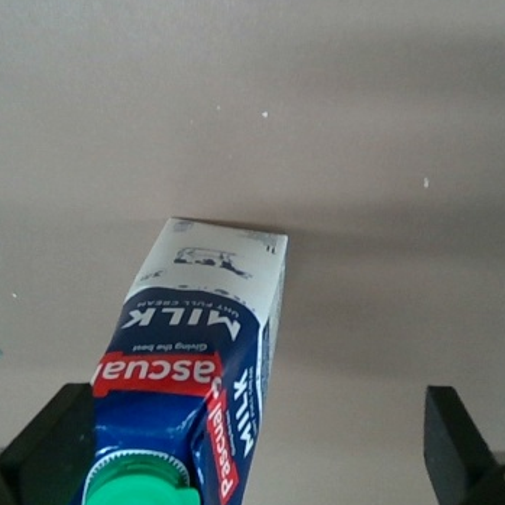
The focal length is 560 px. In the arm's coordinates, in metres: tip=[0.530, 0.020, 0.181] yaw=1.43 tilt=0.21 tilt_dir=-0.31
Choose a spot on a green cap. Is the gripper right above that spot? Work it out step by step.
Green cap: pixel (141, 504)
Where the gripper would land: (289, 219)
Offset right in the image ≈ -0.037 m
Offset up in the image ≈ -0.026 m
Image right, in the arm's axes = (cos(yaw), sin(yaw)) = (cos(1.43), sin(1.43)) = (0.140, 0.990)
Image up, in the arm's axes = (-sin(yaw), cos(yaw)) = (-0.990, 0.140)
Move = offset right * image right + offset up * image up = -0.037 * (0.140, 0.990) + (-0.026) * (-0.990, 0.140) = (0.021, -0.040) m
New position = tip + move = (0.530, 0.020) + (0.021, -0.040) = (0.551, -0.020) m
Distance to move = sqrt(0.021^2 + (-0.040)^2) = 0.045 m
Lined up (within 0.02 m)? 0.045 >= 0.02, so no
